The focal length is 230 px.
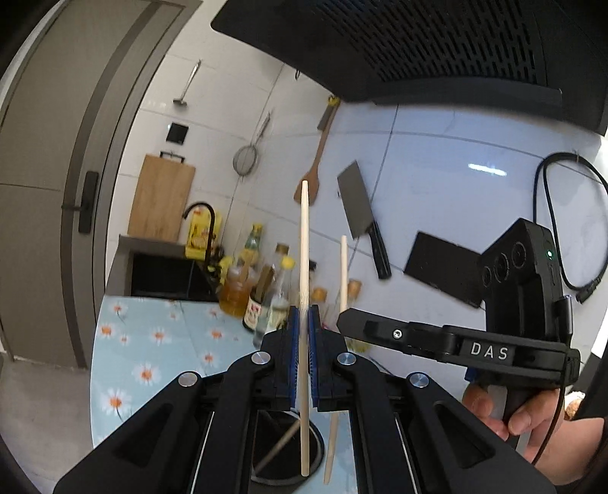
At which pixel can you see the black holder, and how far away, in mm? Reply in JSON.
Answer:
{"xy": [315, 452], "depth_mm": 168}

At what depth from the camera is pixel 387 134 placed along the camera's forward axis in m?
0.487

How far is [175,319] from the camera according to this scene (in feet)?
1.761

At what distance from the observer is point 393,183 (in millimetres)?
471

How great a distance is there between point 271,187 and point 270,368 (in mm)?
826

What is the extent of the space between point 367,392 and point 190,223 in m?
1.121

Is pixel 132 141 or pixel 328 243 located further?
pixel 132 141

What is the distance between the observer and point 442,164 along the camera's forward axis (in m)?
0.386

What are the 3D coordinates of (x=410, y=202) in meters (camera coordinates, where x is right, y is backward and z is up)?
(0.214, -0.439, 0.105)

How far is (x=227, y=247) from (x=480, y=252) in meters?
1.018

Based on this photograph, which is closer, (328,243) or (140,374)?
(140,374)

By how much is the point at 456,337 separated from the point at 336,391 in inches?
2.66

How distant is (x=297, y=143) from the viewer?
75.8cm

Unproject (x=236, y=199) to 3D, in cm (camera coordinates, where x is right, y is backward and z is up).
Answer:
(-33.6, -108.5, 26.4)

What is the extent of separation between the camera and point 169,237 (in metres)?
0.964

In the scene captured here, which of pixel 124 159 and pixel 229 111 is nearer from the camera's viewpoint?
pixel 124 159

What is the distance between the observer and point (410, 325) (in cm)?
12.1

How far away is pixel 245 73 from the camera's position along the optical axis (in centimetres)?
88.4
